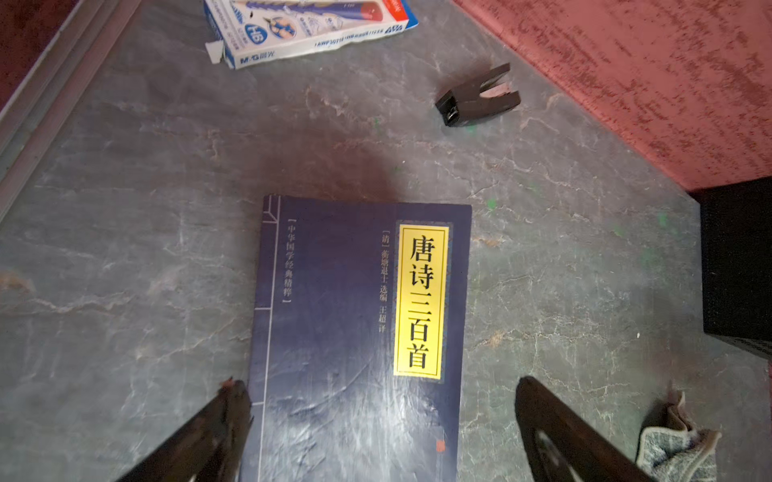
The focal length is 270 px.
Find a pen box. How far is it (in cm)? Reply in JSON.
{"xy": [309, 29], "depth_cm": 24.0}
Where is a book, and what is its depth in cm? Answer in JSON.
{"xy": [355, 312], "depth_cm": 17.5}
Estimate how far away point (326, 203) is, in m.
0.18
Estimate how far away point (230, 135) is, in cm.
21.9
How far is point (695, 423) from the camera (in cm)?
42.7
